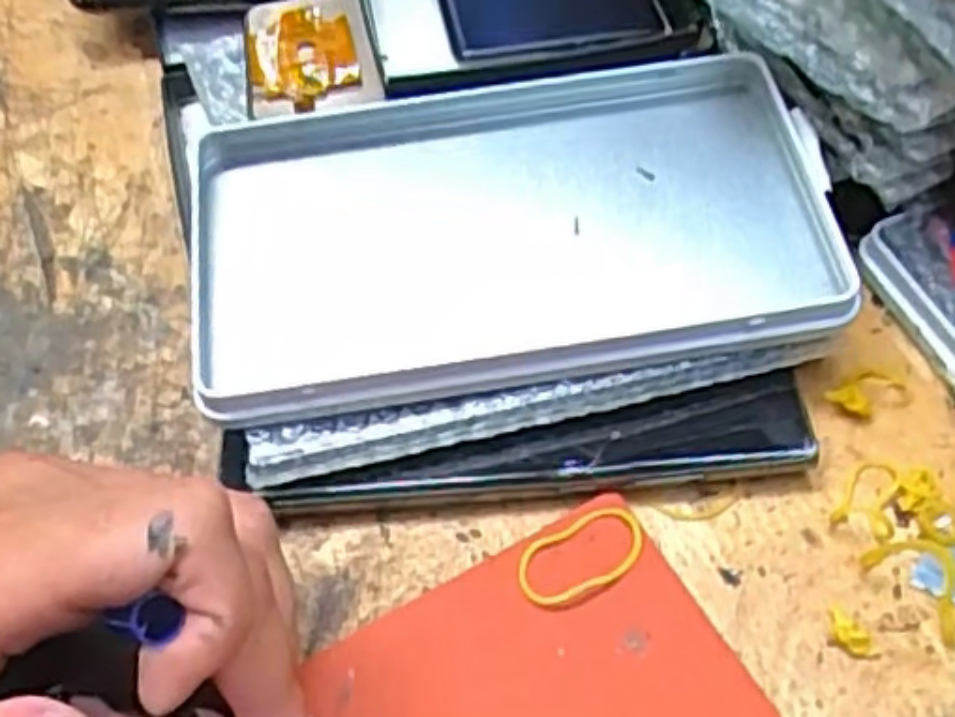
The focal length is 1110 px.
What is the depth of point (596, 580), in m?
0.289
